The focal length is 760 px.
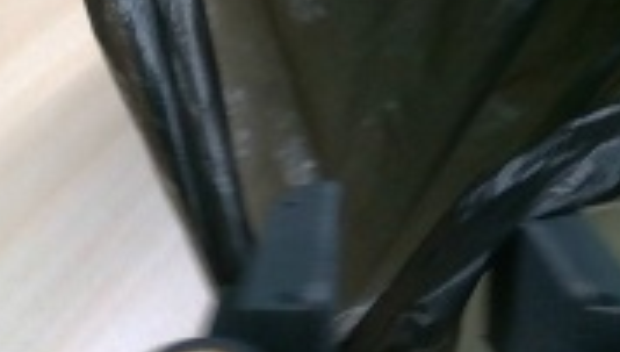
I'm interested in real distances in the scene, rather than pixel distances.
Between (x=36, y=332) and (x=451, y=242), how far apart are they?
195 mm

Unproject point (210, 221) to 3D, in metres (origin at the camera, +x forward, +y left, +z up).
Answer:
(0.130, 0.017, -0.008)

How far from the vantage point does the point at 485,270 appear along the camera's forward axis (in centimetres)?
10.3

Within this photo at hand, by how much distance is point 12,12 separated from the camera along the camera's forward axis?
0.393 metres

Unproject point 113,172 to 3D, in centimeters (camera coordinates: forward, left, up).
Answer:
(30.8, 7.9, 0.1)

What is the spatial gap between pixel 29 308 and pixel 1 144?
0.089 m

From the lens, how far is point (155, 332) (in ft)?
0.833

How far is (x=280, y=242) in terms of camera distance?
0.297 ft

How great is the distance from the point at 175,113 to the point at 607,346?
0.076 m

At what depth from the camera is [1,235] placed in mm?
286

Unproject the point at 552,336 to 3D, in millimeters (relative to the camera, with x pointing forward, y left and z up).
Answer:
(82, -27, -18)

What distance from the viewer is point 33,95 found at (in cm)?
34.4

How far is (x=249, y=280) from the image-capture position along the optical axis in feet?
0.273

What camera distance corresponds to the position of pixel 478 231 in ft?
0.320

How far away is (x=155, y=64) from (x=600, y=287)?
7.7 cm

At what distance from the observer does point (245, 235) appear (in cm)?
13.0
